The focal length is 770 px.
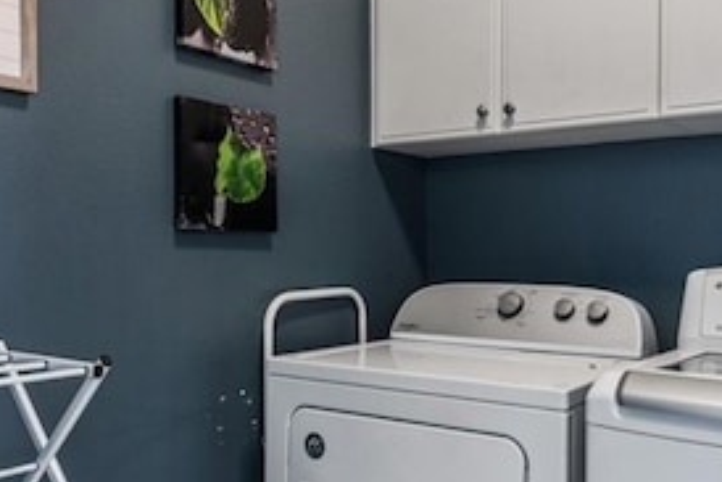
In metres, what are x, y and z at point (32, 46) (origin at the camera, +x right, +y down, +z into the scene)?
(-0.60, -0.36, 1.46)

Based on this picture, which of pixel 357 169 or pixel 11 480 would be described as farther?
pixel 357 169

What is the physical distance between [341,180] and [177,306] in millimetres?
663

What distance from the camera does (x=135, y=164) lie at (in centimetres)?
166

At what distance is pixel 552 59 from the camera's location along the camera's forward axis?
6.35 feet

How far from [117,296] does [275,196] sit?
50 cm

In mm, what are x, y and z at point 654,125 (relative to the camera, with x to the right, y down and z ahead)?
(724, -284, 1876)

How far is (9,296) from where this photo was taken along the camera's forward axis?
1.45 m

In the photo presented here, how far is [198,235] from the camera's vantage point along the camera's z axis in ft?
5.88

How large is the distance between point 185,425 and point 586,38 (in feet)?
4.33

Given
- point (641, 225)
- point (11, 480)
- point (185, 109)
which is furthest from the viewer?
point (641, 225)

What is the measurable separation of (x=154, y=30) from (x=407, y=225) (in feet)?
3.46

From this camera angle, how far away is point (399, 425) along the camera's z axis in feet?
5.16

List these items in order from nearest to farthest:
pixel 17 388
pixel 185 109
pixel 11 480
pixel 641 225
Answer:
pixel 17 388 → pixel 11 480 → pixel 185 109 → pixel 641 225

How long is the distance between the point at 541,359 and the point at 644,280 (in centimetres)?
52

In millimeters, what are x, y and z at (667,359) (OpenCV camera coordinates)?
(641, 247, 1583)

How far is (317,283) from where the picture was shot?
2121mm

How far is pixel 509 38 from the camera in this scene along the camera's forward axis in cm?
200

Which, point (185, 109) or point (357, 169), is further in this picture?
point (357, 169)

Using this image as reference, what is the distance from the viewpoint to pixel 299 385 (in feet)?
5.79

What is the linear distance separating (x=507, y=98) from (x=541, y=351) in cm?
66

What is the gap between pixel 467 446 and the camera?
4.84 ft

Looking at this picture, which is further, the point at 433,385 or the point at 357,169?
the point at 357,169
